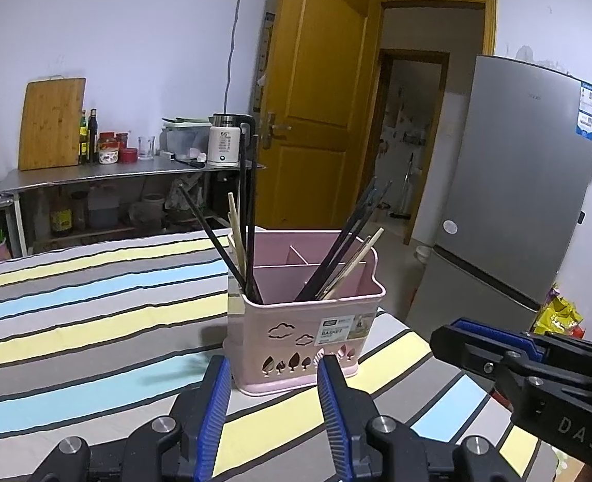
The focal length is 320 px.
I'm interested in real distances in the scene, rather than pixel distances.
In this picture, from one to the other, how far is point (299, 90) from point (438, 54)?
1.882 metres

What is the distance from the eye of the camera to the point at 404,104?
138.88 inches

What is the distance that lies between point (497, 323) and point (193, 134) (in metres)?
1.542

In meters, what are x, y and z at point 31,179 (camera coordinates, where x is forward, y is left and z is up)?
(0.917, 1.024, 0.282)

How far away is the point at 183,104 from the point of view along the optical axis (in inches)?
61.17

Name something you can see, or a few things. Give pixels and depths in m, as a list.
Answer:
- striped tabletop (47, 332): 0.300 m

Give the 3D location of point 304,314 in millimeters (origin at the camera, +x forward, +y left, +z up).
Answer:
(283, -8, -66)

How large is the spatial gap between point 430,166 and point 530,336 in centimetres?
307.3

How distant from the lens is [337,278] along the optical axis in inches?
11.40

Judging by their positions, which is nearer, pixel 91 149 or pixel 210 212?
pixel 91 149

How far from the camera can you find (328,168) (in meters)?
1.951

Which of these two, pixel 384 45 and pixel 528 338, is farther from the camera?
pixel 384 45

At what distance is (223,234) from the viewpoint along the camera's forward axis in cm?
68.9

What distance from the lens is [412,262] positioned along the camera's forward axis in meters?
2.718

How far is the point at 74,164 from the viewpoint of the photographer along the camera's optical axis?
1203 mm

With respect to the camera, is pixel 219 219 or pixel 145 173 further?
pixel 219 219

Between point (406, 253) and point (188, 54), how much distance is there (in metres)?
2.447

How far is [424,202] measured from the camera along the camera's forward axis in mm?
2989
